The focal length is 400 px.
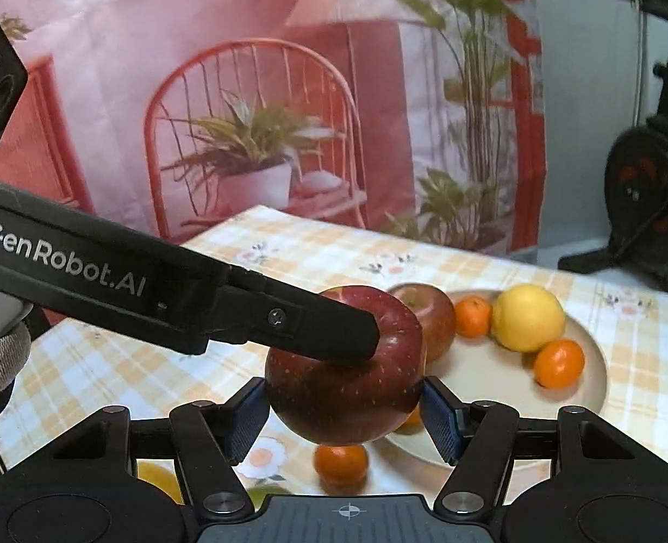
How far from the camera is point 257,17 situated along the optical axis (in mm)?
613

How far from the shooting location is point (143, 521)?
0.05 meters

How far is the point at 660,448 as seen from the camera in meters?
0.20

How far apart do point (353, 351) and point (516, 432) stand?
0.173ft

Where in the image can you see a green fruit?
(265, 490)

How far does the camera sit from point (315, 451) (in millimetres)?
242

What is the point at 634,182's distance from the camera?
1.03 metres

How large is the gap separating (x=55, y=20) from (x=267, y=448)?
764 mm

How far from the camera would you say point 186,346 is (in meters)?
0.08

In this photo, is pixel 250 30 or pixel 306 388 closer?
pixel 306 388

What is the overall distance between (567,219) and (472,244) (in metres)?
0.68

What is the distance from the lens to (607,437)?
0.225 ft

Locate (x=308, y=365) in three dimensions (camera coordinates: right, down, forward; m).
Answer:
(-0.008, 0.028, 0.121)

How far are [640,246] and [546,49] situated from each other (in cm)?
72.6

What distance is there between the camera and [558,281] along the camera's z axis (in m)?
0.40

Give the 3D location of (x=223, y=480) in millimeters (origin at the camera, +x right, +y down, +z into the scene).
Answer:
(-20, 37, 63)

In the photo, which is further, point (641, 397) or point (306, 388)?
point (641, 397)

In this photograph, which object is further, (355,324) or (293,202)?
(293,202)
